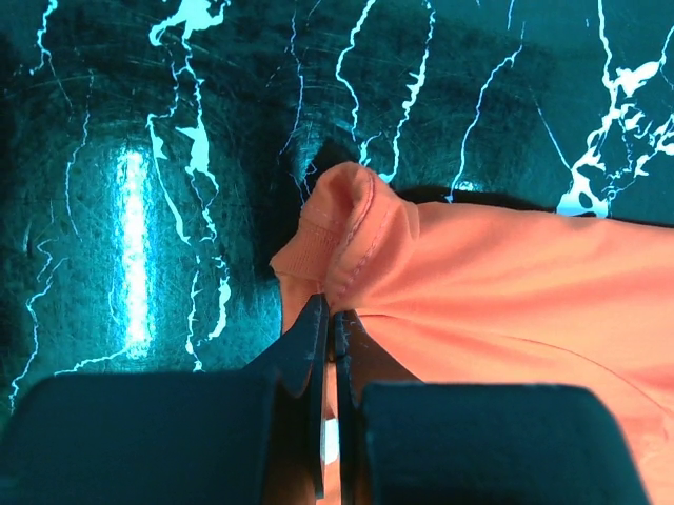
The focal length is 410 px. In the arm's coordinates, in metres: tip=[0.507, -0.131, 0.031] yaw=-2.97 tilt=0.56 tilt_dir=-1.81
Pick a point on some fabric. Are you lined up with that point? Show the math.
Fabric: at (476, 294)
Going straight down, the gripper lands at: (333, 309)
Gap right in the image ≈ 0.062 m
Gap up in the image ≈ -0.002 m
Image right, in the arm's axes = (cos(yaw), sin(yaw)) = (cos(-2.97), sin(-2.97)) = (-0.985, -0.171)
Image up, in the arm's axes = (-sin(yaw), cos(yaw)) = (0.171, -0.985)
Move = gap right × image right + gap up × image up = 0.062 × (-0.985, -0.171) + (-0.002) × (0.171, -0.985) = (-0.061, -0.009) m
Goal = tip + move = (0.507, -0.131) + (-0.061, -0.009) = (0.446, -0.140) m
Length of the move = √((-0.061)² + (-0.009)²) = 0.062 m
Lined up (within 0.02 m)? 0.062 ≥ 0.02, so no
